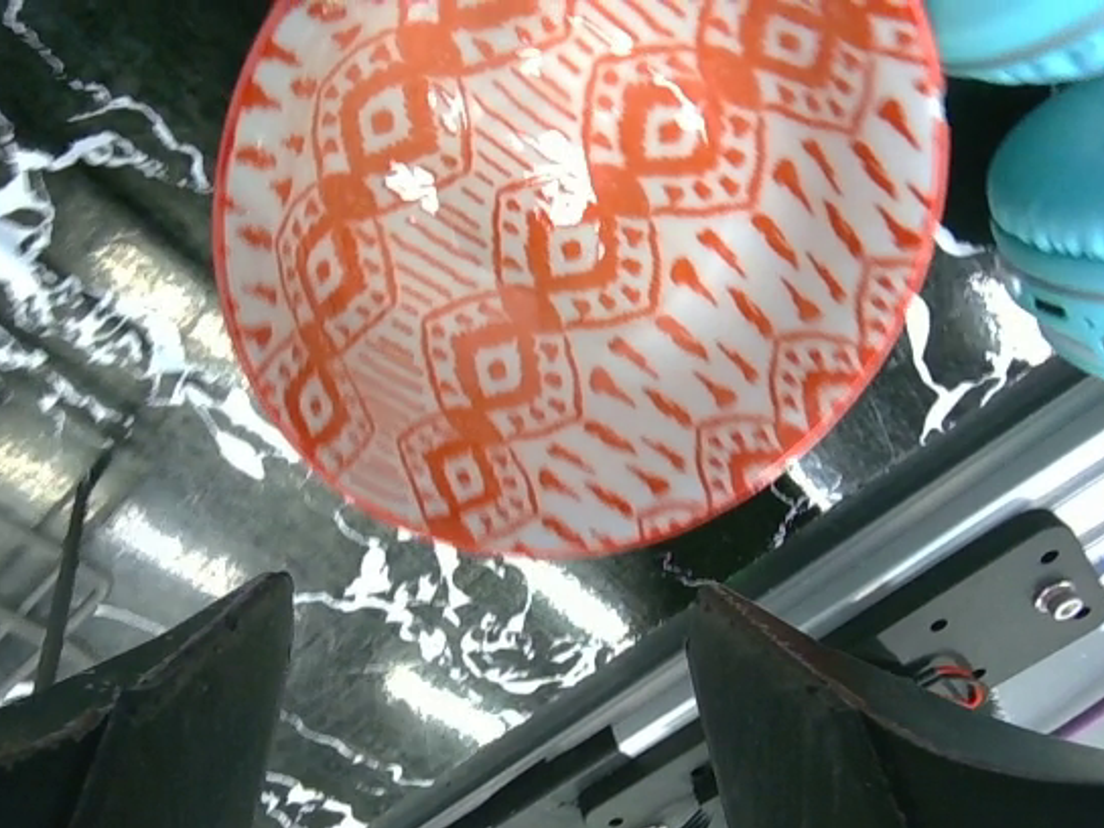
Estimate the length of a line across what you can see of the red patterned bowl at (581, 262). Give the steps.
Real size ~ 11.6 cm
Edge pixels: (218, 280), (922, 280)
Size in the image = 922 - 218 = 704 px
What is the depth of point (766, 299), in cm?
16.1
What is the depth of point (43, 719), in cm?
8.2
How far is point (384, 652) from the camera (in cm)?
25.2
